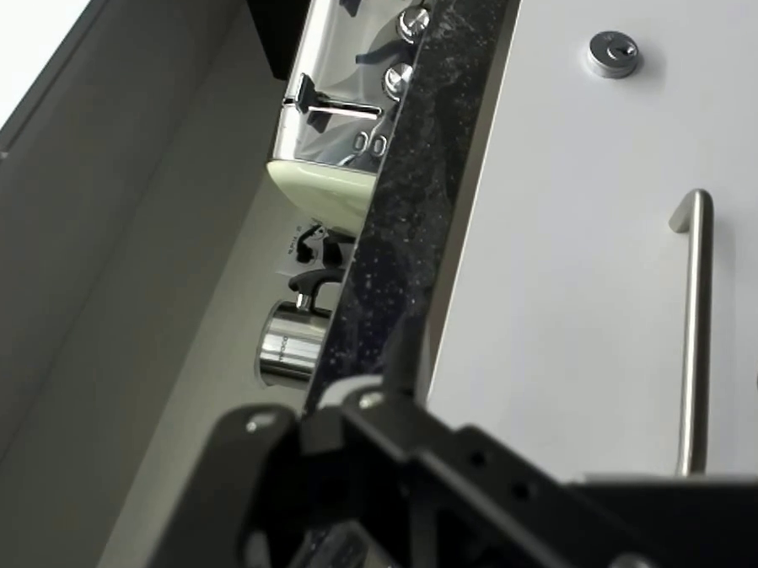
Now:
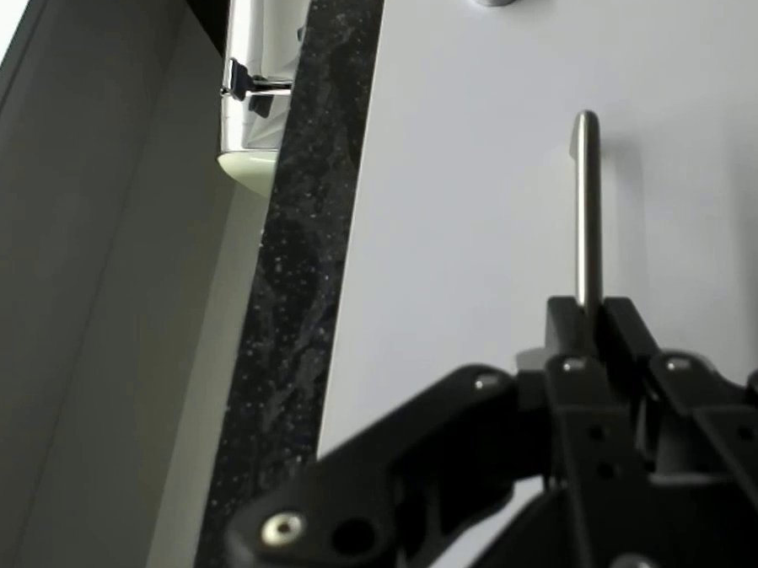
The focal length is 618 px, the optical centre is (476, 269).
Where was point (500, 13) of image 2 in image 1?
[613, 85]
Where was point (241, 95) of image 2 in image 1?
[304, 109]
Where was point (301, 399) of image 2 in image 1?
hidden
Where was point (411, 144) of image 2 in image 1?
[522, 191]
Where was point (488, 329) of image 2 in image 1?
[583, 375]
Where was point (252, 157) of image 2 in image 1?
[301, 168]
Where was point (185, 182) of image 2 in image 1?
[209, 178]
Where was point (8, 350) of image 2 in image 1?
[8, 316]
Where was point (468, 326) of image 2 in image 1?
[564, 369]
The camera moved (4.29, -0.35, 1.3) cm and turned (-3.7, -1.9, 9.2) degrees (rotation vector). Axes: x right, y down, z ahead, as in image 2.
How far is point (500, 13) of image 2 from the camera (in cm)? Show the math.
Match in image 1: (613, 85)
Lens distortion: small
Without the rotation = (613, 85) rotated by (3.7, 1.9, -9.2) degrees = (602, 17)
Parallax in x = 602 - 500 = 102 px
Pixels from centre = 602 - 476 = 126 px
Depth = (focal length * move right - pixels from centre * move ahead) / parallax = (618 * 4.29 - 126 * 1.3) / 102 = (2651.22 - 163.8) / 102 = 2487.42 / 102 = 24.4 cm
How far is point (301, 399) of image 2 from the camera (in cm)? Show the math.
Match in image 1: hidden, so can't triangulate
Depth: about 22.7 cm
